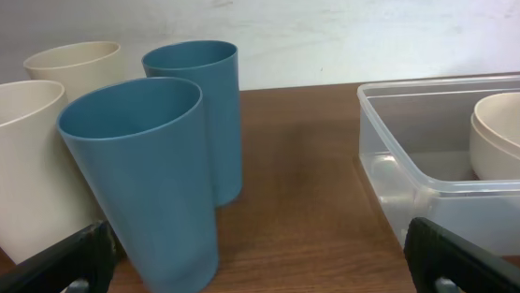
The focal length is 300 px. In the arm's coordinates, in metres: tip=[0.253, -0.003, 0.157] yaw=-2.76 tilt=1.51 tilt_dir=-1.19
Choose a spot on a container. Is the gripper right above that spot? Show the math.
Container: at (502, 212)
Going straight down, the gripper lands: below the picture
Error right in the picture ~ 0.179 m
Error up in the picture ~ 0.103 m
Picture right, in the arm's axes = (cos(yaw), sin(yaw)) = (cos(-2.76), sin(-2.76)) = (-0.928, -0.372)
Picture up, in the arm's axes = (-sin(yaw), cos(yaw)) = (0.372, -0.928)
Move = error right * picture right + error up * picture up = 0.179 * (-0.928, -0.372) + 0.103 * (0.372, -0.928) = (-0.128, -0.162) m
Target = tip + move = (0.253, -0.003) + (-0.128, -0.162) = (0.125, -0.165) m
Length of the move = sqrt((-0.128)**2 + (-0.162)**2) = 0.206 m
Lined up (within 0.02 m)? 0.206 >= 0.02, so no
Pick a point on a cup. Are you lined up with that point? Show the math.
Cup: at (182, 60)
Going straight down, the gripper lands: below the picture
Error right in the picture ~ -0.089 m
Error up in the picture ~ 0.261 m
Picture right, in the arm's axes = (cos(yaw), sin(yaw)) = (cos(-2.76), sin(-2.76)) = (-0.928, -0.372)
Picture up, in the arm's axes = (-sin(yaw), cos(yaw)) = (0.372, -0.928)
Move = error right * picture right + error up * picture up = -0.089 * (-0.928, -0.372) + 0.261 * (0.372, -0.928) = (0.180, -0.209) m
Target = tip + move = (0.253, -0.003) + (0.180, -0.209) = (0.433, -0.212) m
Length of the move = sqrt(0.180**2 + (-0.209)**2) = 0.276 m
Lined up (within 0.02 m)? 0.276 >= 0.02, so no
